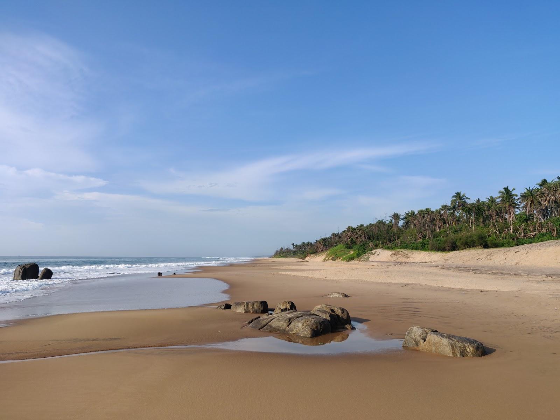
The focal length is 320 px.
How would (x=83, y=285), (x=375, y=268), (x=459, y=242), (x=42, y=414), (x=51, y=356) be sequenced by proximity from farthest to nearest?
1. (x=459, y=242)
2. (x=375, y=268)
3. (x=83, y=285)
4. (x=51, y=356)
5. (x=42, y=414)

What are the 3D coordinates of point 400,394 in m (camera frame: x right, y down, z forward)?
(1.90, 2.92, 5.12)

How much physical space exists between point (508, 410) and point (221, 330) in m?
7.51

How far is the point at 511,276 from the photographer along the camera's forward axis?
22.5 metres

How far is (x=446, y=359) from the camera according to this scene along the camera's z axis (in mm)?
6750

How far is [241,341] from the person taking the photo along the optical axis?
881 centimetres

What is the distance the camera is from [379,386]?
17.9ft

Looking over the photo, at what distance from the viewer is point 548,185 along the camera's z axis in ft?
211

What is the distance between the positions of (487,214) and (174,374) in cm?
8456

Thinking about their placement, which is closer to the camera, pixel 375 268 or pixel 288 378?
pixel 288 378

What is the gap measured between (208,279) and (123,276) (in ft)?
42.0

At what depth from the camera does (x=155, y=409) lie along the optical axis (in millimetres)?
4715

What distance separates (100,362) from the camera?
22.5 feet

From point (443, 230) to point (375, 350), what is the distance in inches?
2900

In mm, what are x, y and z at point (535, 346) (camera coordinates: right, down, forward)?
(5936, 3169, 7551)

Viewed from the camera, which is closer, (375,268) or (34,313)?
(34,313)

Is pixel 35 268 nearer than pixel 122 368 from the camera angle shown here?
No

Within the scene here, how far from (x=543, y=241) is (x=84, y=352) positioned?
158 ft

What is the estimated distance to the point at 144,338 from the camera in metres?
9.08

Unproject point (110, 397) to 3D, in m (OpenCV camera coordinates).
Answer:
(-2.66, 2.94, 5.11)

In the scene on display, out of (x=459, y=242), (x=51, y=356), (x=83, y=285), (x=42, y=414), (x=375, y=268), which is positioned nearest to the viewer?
(x=42, y=414)

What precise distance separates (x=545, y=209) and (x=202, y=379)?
91.5 metres

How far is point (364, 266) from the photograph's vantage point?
42812mm
